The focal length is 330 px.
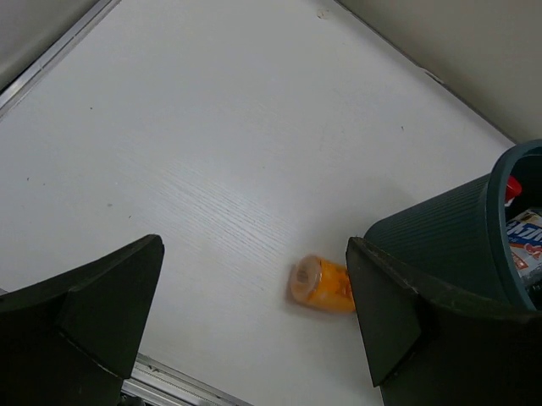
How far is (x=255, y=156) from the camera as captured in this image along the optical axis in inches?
19.55

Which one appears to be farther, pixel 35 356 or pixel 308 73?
pixel 308 73

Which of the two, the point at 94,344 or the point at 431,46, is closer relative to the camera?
the point at 94,344

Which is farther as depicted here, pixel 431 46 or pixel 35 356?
pixel 431 46

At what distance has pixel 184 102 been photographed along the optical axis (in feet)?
1.56

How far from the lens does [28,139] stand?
0.39m

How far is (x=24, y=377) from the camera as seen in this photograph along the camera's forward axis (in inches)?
2.69

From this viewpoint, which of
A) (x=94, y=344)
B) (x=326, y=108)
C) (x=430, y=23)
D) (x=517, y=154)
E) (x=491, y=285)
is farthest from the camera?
(x=430, y=23)

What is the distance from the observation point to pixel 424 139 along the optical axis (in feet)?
2.10

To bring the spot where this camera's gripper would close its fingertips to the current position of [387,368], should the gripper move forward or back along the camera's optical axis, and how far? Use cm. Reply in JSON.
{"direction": "back", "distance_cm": 4.9}

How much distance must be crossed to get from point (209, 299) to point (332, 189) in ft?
0.84

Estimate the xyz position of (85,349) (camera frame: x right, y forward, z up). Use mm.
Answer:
(-48, 88, -38)

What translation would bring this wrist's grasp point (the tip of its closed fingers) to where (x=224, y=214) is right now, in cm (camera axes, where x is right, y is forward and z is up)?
(-4.9, 30.8, 0.6)

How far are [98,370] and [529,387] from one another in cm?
10.1

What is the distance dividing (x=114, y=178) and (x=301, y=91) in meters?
0.33

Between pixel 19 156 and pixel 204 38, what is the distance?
1.020 ft

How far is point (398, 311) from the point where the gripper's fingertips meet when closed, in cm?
7.2

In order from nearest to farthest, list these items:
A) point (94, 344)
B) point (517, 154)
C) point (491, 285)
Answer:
1. point (94, 344)
2. point (491, 285)
3. point (517, 154)

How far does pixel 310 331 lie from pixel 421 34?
61.5 cm

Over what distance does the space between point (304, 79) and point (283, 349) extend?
0.43 meters

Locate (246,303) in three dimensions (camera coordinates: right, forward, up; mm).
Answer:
(-24, 438, -128)

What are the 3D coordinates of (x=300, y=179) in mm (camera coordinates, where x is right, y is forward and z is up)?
(55, 516, 41)

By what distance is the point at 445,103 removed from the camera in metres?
0.69

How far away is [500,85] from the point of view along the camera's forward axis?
68.5 centimetres

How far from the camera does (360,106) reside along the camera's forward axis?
1.965 ft

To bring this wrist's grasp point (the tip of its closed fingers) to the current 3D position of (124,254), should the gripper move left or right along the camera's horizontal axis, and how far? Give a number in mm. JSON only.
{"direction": "left", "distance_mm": 43}

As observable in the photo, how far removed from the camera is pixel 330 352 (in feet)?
1.52
